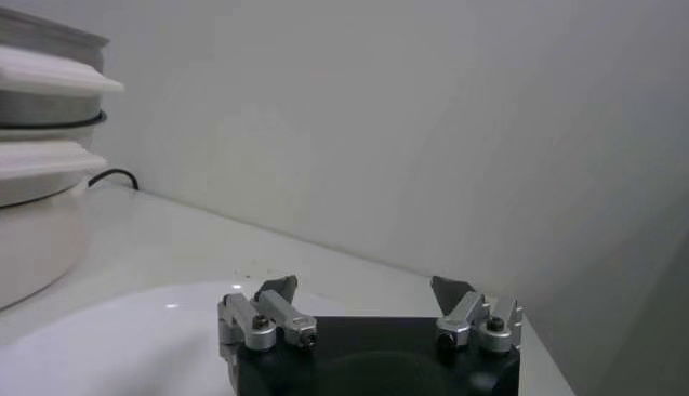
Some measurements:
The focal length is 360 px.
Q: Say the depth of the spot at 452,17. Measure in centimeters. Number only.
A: 45.9
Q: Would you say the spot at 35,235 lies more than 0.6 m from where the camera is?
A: No.
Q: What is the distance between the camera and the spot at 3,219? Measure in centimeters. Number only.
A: 25.3
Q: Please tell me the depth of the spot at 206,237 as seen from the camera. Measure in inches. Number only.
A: 18.9
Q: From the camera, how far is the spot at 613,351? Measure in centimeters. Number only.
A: 50.3
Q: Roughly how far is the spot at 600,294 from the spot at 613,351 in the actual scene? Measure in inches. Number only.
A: 3.5
